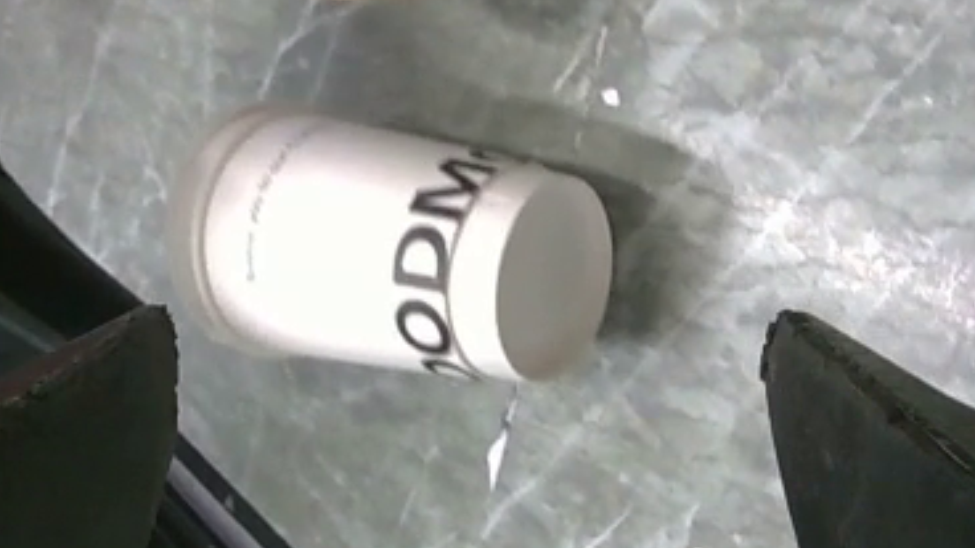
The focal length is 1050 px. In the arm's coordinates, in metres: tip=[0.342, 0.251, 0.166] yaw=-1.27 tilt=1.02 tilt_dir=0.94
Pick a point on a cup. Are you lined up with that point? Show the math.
Cup: pixel (327, 239)
Where the gripper would land if it went straight down: (928, 221)
Gap right in the picture ≈ -0.137 m
Gap up in the picture ≈ -0.010 m
Picture right, in the arm's axes = (cos(yaw), sin(yaw)) = (cos(-1.27), sin(-1.27)) = (0.296, -0.955)
Picture up, in the arm's axes = (-sin(yaw), cos(yaw)) = (0.955, 0.296)
Move = gap right × picture right + gap up × picture up = -0.137 × (0.296, -0.955) + (-0.010) × (0.955, 0.296) = (-0.050, 0.128) m
Target = tip + move = (0.342, 0.251) + (-0.050, 0.128) = (0.292, 0.379) m
Distance to move = √((-0.050)² + 0.128²) = 0.137 m
Lined up (within 0.02 m)? 0.137 ≥ 0.02, so no
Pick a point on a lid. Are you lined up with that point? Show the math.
Lid: pixel (533, 247)
Where the gripper would land if it went straight down: (928, 221)
Gap right in the picture ≈ -0.086 m
Gap up in the picture ≈ -0.011 m
Picture right, in the arm's axes = (cos(yaw), sin(yaw)) = (cos(-1.27), sin(-1.27)) = (0.296, -0.955)
Picture up, in the arm's axes = (-sin(yaw), cos(yaw)) = (0.955, 0.296)
Move = gap right × picture right + gap up × picture up = -0.086 × (0.296, -0.955) + (-0.011) × (0.955, 0.296) = (-0.036, 0.079) m
Target = tip + move = (0.342, 0.251) + (-0.036, 0.079) = (0.306, 0.330) m
Distance to move = √((-0.036)² + 0.079²) = 0.087 m
Lined up (within 0.02 m)? 0.087 ≥ 0.02, so no
